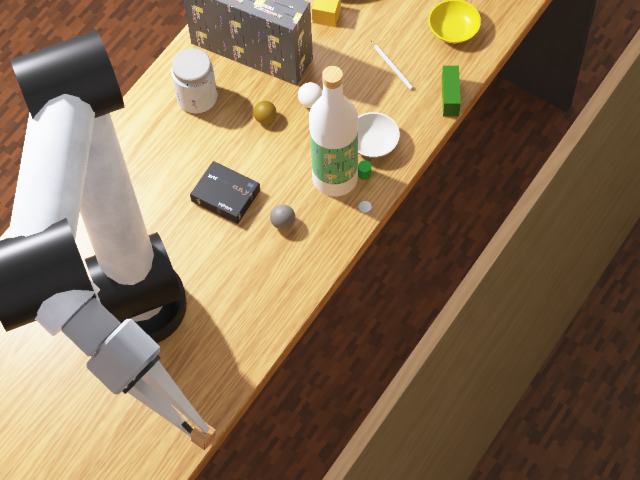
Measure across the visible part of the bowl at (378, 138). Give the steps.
Real size ≈ 7.7 cm
Opposite edges: (378, 113), (378, 157)
Apparent size = 157 - 113 = 44 px
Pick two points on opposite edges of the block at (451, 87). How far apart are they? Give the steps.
Real size ≈ 8.8 cm
Opposite edges: (451, 65), (451, 116)
Apparent size = 116 - 65 = 51 px
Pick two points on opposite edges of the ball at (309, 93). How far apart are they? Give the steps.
Real size ≈ 4.1 cm
Opposite edges: (301, 103), (316, 85)
Apparent size = √((316 - 301)² + (103 - 85)²) = 23 px
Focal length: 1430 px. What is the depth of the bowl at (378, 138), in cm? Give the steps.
Distance from the camera = focal length · real size / apparent size = 1430 · 7.7 / 44 = 250.2 cm
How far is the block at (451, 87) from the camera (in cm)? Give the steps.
Distance from the camera = focal length · real size / apparent size = 1430 · 8.8 / 51 = 246.7 cm
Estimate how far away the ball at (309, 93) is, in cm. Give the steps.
Distance from the camera = focal length · real size / apparent size = 1430 · 4.1 / 23 = 254.9 cm
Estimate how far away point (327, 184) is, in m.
2.339
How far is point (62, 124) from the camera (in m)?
1.818
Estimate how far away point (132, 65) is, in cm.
328.1
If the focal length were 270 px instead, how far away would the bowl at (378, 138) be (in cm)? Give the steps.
Distance from the camera = focal length · real size / apparent size = 270 · 7.7 / 44 = 47.2 cm
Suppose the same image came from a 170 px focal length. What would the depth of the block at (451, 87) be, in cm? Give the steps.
Distance from the camera = focal length · real size / apparent size = 170 · 8.8 / 51 = 29.3 cm
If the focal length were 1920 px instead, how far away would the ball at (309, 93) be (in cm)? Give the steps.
Distance from the camera = focal length · real size / apparent size = 1920 · 4.1 / 23 = 342.3 cm
